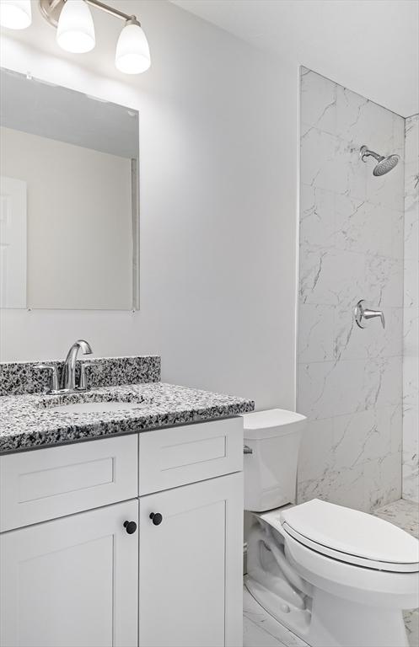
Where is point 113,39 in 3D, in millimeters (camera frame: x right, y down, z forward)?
(-347, -1028, 1759)

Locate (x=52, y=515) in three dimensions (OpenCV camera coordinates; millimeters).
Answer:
(-348, 428, 1082)

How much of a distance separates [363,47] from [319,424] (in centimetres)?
183

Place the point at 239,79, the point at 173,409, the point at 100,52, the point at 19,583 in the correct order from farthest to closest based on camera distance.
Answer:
the point at 239,79 > the point at 100,52 > the point at 173,409 > the point at 19,583

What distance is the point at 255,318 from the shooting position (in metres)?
2.21

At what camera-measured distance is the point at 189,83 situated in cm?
197

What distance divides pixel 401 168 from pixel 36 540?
296 cm

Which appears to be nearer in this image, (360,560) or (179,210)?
(360,560)

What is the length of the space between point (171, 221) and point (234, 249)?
0.34 meters

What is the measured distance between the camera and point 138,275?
182 centimetres

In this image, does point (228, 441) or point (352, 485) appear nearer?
point (228, 441)

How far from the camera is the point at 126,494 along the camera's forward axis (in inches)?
47.1

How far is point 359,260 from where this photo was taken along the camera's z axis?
2.77 metres

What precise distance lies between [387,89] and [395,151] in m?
0.45

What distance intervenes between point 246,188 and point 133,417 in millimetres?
1336

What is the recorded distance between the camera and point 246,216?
2174 millimetres

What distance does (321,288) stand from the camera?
2.53 metres

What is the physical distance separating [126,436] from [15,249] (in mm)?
755

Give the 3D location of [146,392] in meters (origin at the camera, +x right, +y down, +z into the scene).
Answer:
(-0.21, 0.23, 1.60)

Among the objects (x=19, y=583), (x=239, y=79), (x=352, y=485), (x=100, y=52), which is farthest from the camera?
(x=352, y=485)

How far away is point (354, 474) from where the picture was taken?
8.99 feet

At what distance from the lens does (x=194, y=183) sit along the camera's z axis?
1987 millimetres

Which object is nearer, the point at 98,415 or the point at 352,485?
the point at 98,415
